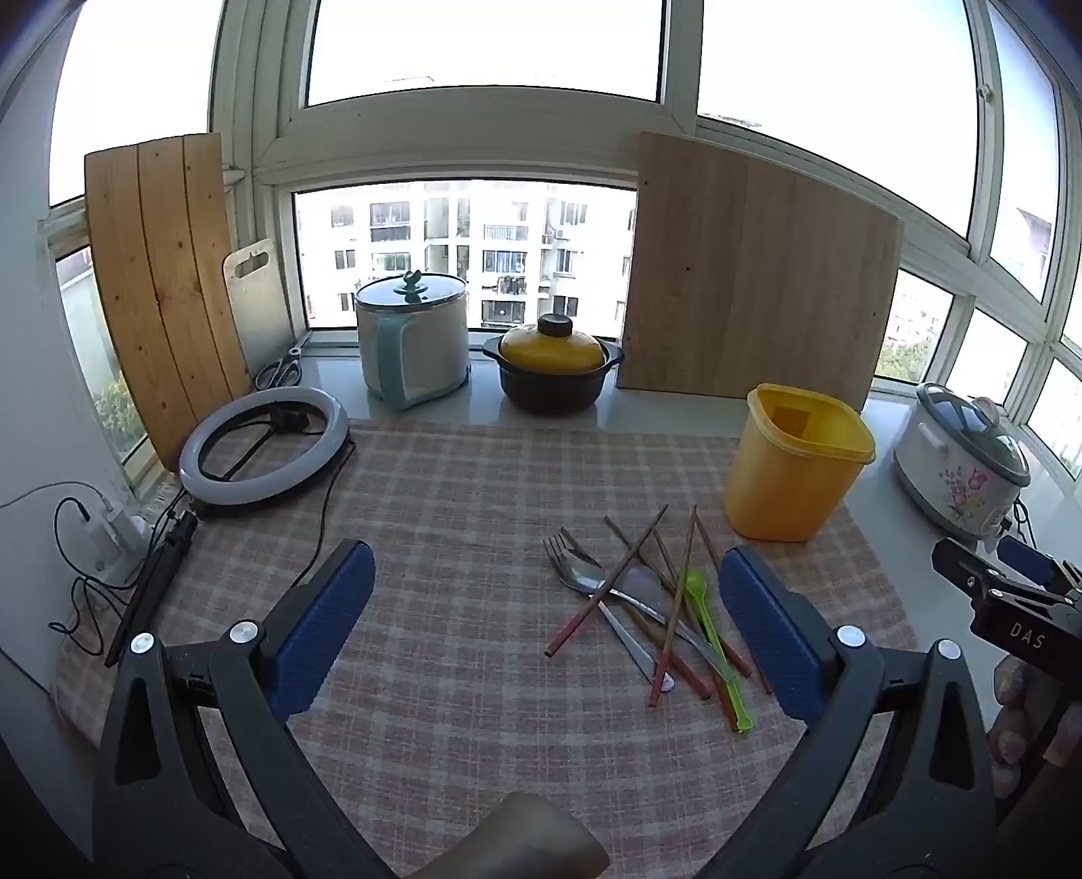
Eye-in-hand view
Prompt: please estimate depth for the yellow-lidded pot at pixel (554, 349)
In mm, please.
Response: about 546 millimetres

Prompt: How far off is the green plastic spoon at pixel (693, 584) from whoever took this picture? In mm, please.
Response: about 348 millimetres

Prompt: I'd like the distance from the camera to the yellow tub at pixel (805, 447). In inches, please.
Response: about 12.7 inches

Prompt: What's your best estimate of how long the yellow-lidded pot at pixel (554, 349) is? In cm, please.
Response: about 13.8 centimetres

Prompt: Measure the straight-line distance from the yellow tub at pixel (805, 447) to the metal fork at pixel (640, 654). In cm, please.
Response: about 23.1 centimetres

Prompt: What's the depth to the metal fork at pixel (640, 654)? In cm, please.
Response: about 30.3 centimetres

